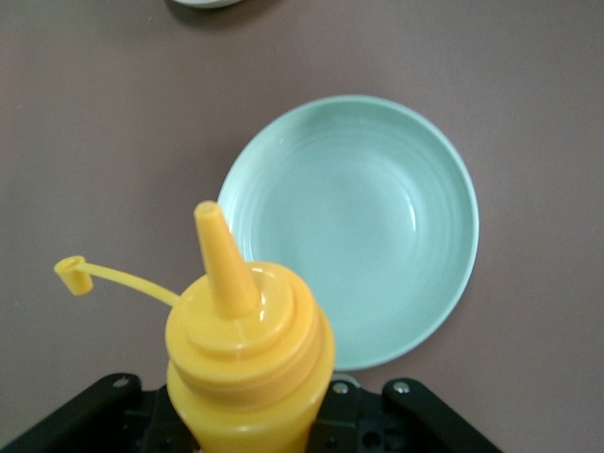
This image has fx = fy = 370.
Looking through the camera, point (493, 248) is about 0.249 m away.
Point (99, 400) is at a depth of 0.096 m.
The z-distance from the camera to point (117, 310) is 0.359 m.
Of point (304, 145) and point (498, 367), the camera is farther from point (304, 145).
The range from the camera to point (474, 393) is 0.239 m.
Point (474, 393) and point (493, 248) are 0.097 m apart.
